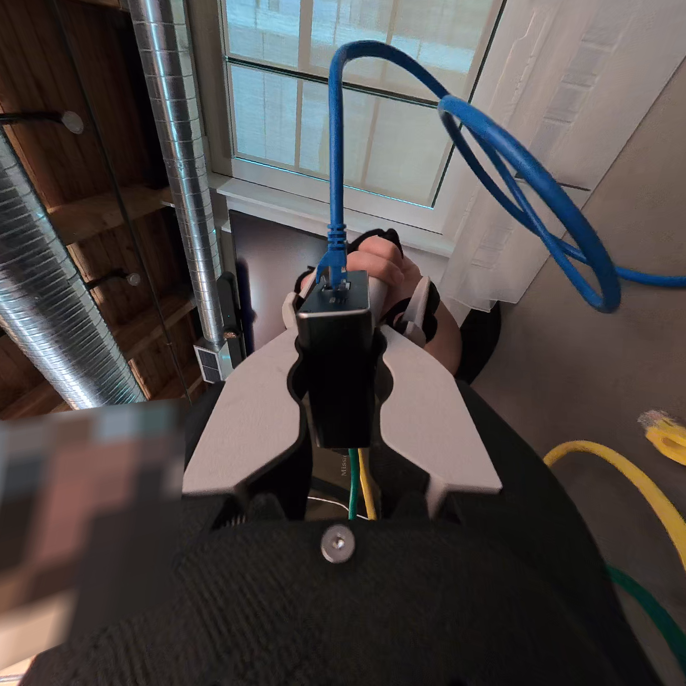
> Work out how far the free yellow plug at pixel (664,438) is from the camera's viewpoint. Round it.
It's 14 cm away.
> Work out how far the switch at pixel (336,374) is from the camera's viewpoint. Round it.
It's 11 cm away.
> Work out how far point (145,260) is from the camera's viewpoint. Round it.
It's 304 cm away.
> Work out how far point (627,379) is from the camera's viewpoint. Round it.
It's 18 cm away.
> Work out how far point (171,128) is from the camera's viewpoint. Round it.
It's 212 cm away.
